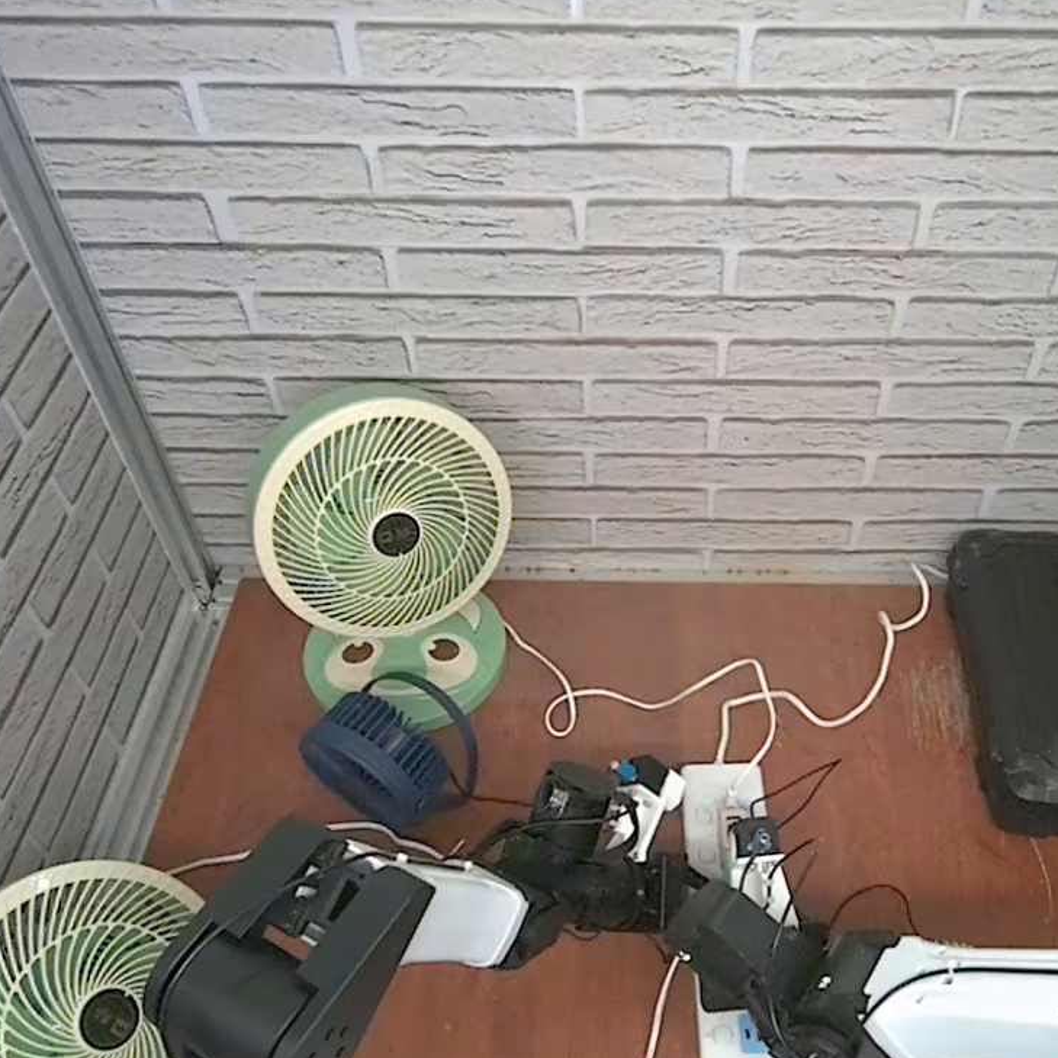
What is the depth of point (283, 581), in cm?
92.5
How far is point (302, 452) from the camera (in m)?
0.88
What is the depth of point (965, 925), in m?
0.95
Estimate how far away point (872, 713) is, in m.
1.11
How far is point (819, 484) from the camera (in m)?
1.17
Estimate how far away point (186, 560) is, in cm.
121.4
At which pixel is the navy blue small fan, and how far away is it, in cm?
(375, 762), 92.3 cm
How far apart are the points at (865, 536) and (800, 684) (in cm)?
21.5
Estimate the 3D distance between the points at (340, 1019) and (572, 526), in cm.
78.8
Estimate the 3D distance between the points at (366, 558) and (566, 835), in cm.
34.4
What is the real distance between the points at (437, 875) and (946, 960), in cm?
30.4
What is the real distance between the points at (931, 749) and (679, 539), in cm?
37.7
